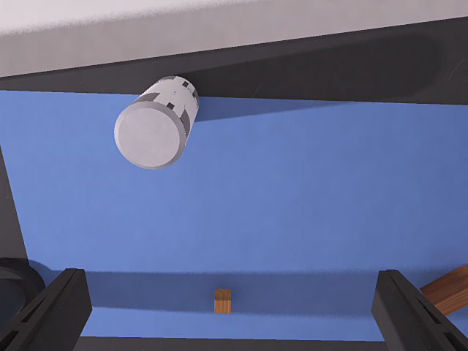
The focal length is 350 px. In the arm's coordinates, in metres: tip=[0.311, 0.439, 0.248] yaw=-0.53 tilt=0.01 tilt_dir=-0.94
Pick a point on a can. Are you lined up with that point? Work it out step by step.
Can: pixel (158, 123)
Where the gripper would land: (230, 102)
Gap right in the picture ≈ -0.052 m
Gap up in the picture ≈ 0.014 m, ignoring height (the point only appears below the landing spot because of the viewpoint)
Picture right, in the arm's axes = (cos(yaw), sin(yaw)) = (cos(-0.53), sin(-0.53)) = (0.863, -0.506)
Picture up, in the arm's axes = (-sin(yaw), cos(yaw)) = (0.506, 0.863)
Move = gap right * picture right + gap up * picture up = -0.052 * (0.863, -0.506) + 0.014 * (0.506, 0.863) = (-0.038, 0.038) m
Goal = tip + move = (0.311, 0.439) + (-0.038, 0.038) = (0.273, 0.477) m
Length of the move = sqrt((-0.038)^2 + 0.038^2) = 0.054 m
Lined up (within 0.02 m)? 0.054 >= 0.02, so no
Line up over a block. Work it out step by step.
Block: pixel (222, 300)
Where the gripper would land: (230, 102)
Gap right in the picture ≈ -0.009 m
Gap up in the picture ≈ -0.258 m
Picture right, in the arm's axes = (cos(yaw), sin(yaw)) = (cos(-0.53), sin(-0.53)) = (0.863, -0.506)
Picture up, in the arm's axes = (-sin(yaw), cos(yaw)) = (0.506, 0.863)
Move = gap right * picture right + gap up * picture up = -0.009 * (0.863, -0.506) + (-0.258) * (0.506, 0.863) = (-0.138, -0.218) m
Goal = tip + move = (0.311, 0.439) + (-0.138, -0.218) = (0.173, 0.221) m
Length of the move = sqrt((-0.138)^2 + (-0.218)^2) = 0.258 m
Already lined up (within 0.02 m)? 0.258 >= 0.02, so no
